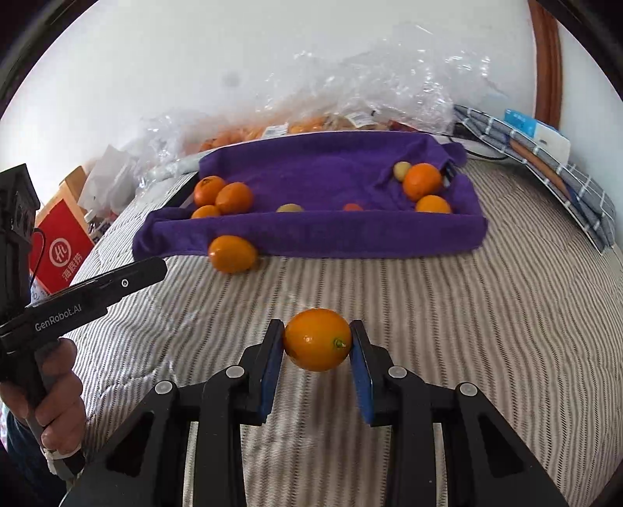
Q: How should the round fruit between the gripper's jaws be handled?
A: Gently, without squeezing it hard.
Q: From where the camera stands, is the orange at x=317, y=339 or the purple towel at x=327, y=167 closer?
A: The orange.
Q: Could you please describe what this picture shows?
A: A black gripper holds an orange fruit above a striped fabric surface, with more fruit on a purple cloth and clear plastic bags behind it.
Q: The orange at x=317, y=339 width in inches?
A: About 1.2 inches.
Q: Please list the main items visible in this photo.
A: Oranges, purple cloth, plastic bags, striped fabric, gripper, hand.
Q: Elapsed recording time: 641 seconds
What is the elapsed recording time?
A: The elapsed recording time is 641 seconds.
